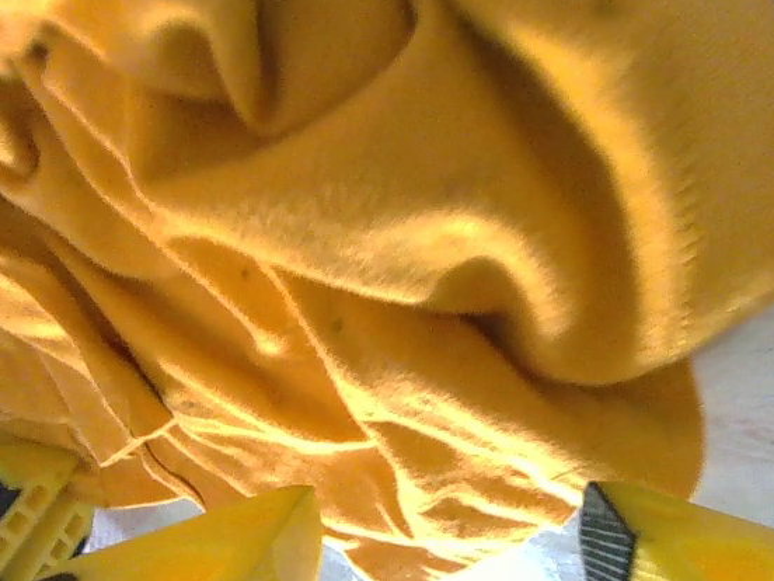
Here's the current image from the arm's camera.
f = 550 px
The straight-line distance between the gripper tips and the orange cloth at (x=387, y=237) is 4.8 centimeters.
